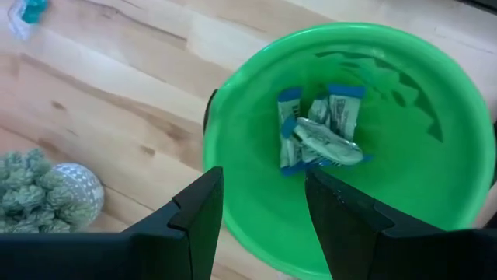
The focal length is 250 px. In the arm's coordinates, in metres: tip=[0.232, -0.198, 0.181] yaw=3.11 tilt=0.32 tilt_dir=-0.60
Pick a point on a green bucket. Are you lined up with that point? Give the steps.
Green bucket: pixel (425, 132)
Going straight down, the gripper lands at: (297, 131)
Gap right in the image ≈ 0.092 m
Gap up in the image ≈ 0.010 m
Image right, in the arm's axes = (cos(yaw), sin(yaw)) = (cos(3.11), sin(3.11)) = (-1.000, 0.032)
Image up, in the arm's axes = (-sin(yaw), cos(yaw)) = (-0.032, -1.000)
Move = gap right · image right + gap up · image up = 0.092 · (-1.000, 0.032) + 0.010 · (-0.032, -1.000) = (-0.092, -0.007) m
Target = tip + move = (0.232, -0.198) + (-0.092, -0.007) = (0.140, -0.205) m
Distance to move = √((-0.092)² + (-0.007)²) = 0.092 m
Lined up (within 0.02 m)? 0.092 ≥ 0.02, so no
